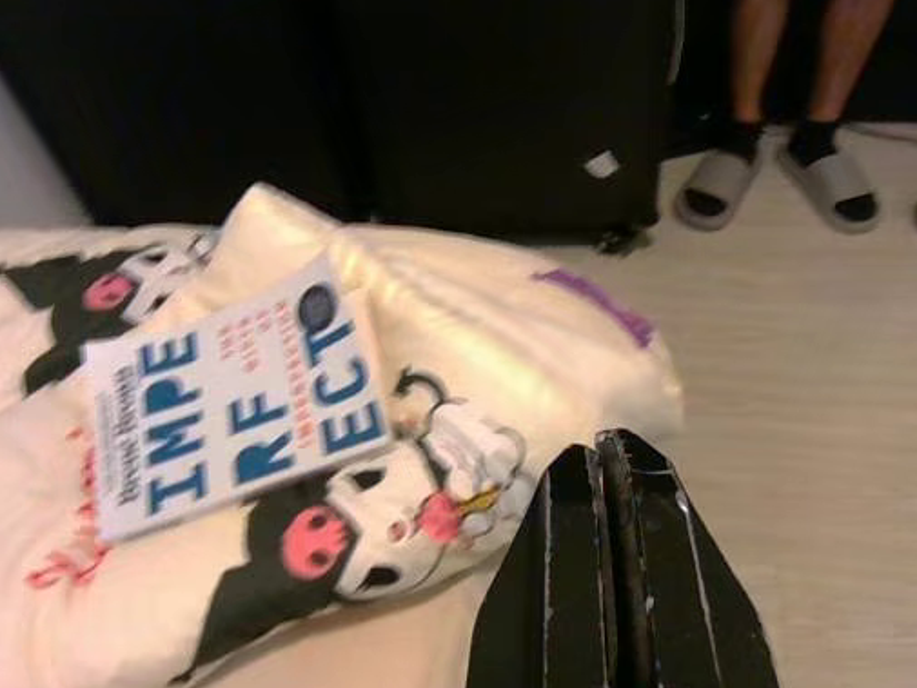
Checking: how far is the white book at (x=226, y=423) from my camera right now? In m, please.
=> 0.462 meters
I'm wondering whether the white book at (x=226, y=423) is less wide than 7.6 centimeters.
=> no
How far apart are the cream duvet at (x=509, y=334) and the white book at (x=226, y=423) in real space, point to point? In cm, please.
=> 18.6 centimeters
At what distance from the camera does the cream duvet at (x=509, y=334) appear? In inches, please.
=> 19.6 inches
